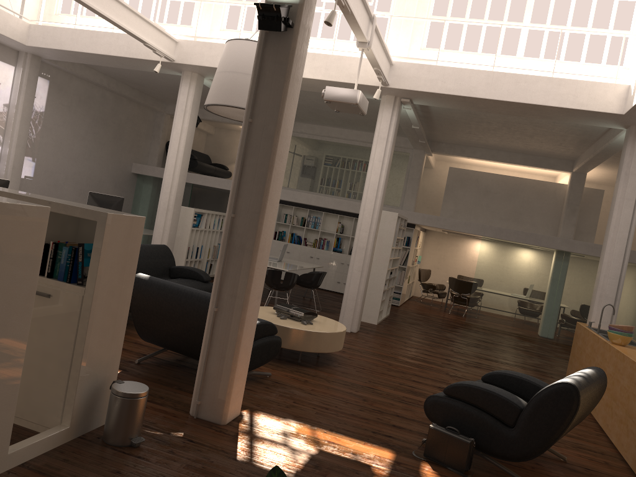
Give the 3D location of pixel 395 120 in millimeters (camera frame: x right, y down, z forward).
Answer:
(1620, -2459, 11447)

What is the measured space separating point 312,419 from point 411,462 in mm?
1202

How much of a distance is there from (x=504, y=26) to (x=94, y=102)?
40.6 ft

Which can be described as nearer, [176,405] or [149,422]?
[149,422]

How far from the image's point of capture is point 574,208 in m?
16.3

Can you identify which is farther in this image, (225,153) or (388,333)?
(225,153)

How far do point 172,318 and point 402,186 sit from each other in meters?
12.6

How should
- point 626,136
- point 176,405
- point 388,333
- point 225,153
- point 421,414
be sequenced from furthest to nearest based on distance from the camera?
point 225,153 > point 388,333 > point 626,136 > point 421,414 > point 176,405

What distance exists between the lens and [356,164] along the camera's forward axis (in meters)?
18.3

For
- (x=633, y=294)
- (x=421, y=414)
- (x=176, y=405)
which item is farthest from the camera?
(x=633, y=294)

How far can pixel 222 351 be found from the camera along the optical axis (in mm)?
5462

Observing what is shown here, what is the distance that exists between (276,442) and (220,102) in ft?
17.4

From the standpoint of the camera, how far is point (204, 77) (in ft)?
42.6

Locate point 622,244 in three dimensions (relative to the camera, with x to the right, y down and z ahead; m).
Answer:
(5.63, 0.11, 10.17)

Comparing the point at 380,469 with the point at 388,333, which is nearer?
the point at 380,469

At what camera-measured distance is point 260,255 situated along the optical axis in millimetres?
5499

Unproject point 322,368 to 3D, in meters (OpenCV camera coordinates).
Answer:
(0.06, 1.95, 8.27)

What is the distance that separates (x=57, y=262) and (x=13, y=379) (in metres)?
1.13

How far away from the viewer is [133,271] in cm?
496

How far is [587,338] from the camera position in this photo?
9.67 meters

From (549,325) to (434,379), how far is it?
8596mm

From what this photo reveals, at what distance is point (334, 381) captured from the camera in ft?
25.3

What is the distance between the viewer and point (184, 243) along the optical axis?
13.6 metres
